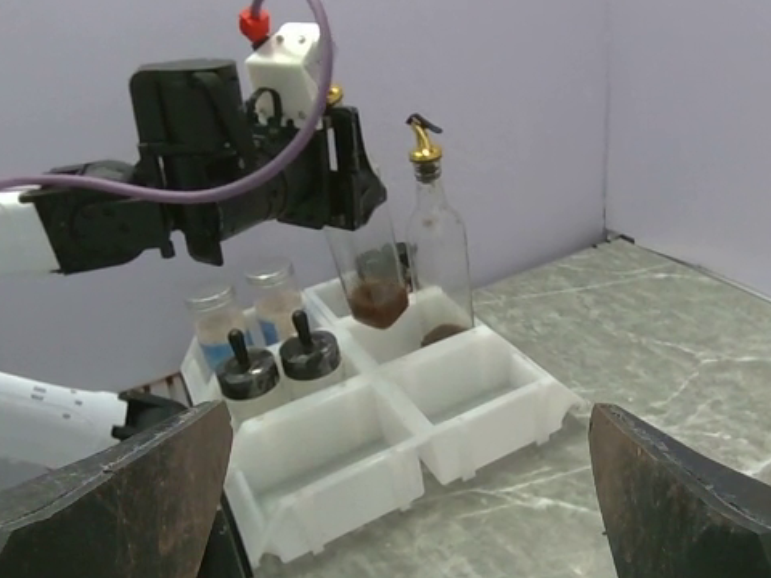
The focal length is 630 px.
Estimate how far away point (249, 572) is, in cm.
56.7
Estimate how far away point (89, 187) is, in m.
0.397
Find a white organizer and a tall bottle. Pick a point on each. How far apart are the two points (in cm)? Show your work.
White organizer: at (339, 440), depth ≈ 66.2 cm
Tall bottle: at (436, 232), depth ≈ 67.8 cm
Difference in the image plane ≈ 24.3 cm
Depth difference = 67.8 - 66.2 = 1.6 cm
Total distance = sqrt(difference in the image plane^2 + depth difference^2) = sqrt(24.3^2 + 1.6^2) = 24.4 cm
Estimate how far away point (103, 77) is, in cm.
66.8
